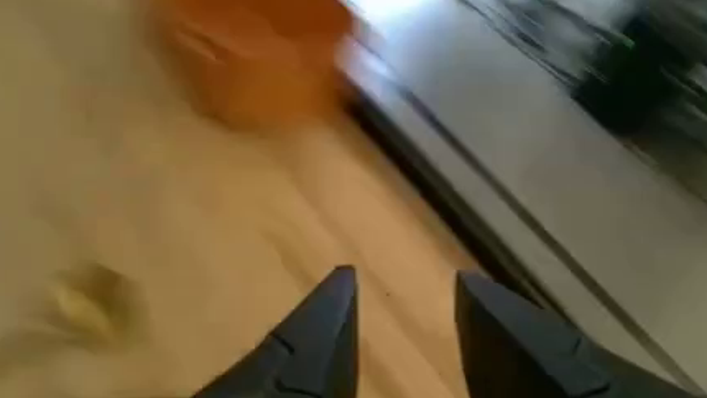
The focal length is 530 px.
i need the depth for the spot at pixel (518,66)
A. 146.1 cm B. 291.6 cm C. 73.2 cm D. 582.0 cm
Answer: B
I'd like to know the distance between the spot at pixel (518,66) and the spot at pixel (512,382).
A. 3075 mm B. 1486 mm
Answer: A
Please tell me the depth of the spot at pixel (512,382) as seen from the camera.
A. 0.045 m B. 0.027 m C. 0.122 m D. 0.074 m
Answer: D
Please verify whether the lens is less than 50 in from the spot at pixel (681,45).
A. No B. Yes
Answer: A
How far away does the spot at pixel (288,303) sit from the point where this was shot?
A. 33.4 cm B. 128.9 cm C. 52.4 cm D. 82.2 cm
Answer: A
